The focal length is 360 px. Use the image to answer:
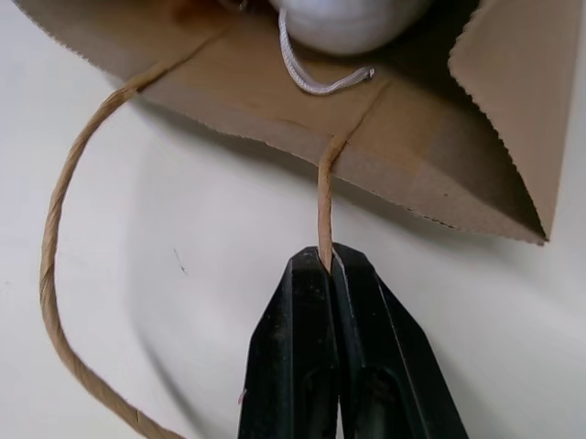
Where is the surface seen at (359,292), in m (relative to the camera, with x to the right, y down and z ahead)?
(0.014, 0.015, 0.072)

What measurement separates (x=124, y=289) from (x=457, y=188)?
0.383 ft

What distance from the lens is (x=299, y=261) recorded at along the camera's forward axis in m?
0.081

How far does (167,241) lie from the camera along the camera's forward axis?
13.6 centimetres

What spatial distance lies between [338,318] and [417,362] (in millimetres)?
17

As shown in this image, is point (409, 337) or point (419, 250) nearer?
point (409, 337)

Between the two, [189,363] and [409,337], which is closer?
[409,337]

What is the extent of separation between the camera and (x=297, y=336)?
0.206ft

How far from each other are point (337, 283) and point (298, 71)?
99 mm

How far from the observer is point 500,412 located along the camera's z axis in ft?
0.338

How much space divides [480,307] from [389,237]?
0.035 meters

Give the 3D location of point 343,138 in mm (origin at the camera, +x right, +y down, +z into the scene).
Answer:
(18, -27, 120)

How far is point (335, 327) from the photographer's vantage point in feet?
0.231

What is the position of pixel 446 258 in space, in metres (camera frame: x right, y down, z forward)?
(0.050, 0.013, 0.115)

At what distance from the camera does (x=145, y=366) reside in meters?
0.119

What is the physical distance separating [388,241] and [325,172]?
0.118 feet

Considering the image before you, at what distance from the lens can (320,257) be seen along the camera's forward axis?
85 mm

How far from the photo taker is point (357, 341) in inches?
2.46

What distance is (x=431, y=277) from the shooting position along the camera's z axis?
0.374 feet

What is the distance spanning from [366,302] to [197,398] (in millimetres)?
75

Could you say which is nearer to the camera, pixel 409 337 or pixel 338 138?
pixel 409 337
